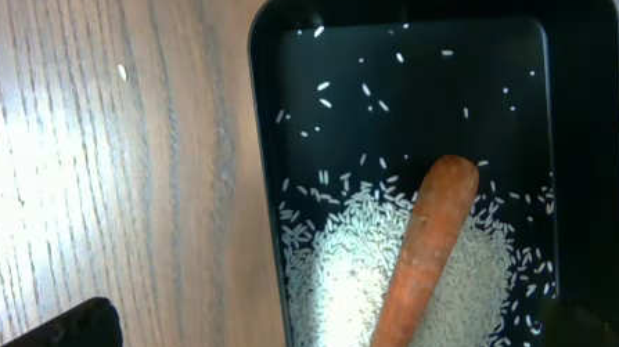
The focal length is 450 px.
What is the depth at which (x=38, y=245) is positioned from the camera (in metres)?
0.21

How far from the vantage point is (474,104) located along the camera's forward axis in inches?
9.74

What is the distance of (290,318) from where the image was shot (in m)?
0.24

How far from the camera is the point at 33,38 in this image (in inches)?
7.99

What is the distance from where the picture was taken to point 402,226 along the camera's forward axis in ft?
0.81

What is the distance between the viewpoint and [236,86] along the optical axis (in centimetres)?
22.4

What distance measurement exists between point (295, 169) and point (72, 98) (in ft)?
0.36

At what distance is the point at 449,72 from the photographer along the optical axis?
0.24 metres

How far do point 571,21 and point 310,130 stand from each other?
6.03 inches

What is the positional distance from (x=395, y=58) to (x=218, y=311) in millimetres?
161

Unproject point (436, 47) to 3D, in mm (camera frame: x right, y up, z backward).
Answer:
(69, 68, -238)

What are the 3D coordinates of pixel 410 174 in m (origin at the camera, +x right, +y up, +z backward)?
(0.055, -0.001, -0.244)

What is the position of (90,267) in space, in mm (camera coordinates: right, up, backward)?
(-105, -45, -220)

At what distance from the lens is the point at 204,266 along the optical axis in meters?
0.23

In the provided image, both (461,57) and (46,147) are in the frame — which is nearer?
(46,147)

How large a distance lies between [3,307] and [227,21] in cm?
17.1

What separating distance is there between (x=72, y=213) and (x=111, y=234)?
0.065ft

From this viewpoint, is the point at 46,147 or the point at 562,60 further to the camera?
the point at 562,60

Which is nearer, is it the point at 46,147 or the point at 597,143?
the point at 46,147

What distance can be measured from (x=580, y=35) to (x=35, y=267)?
298 mm

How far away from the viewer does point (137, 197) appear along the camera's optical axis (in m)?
0.22
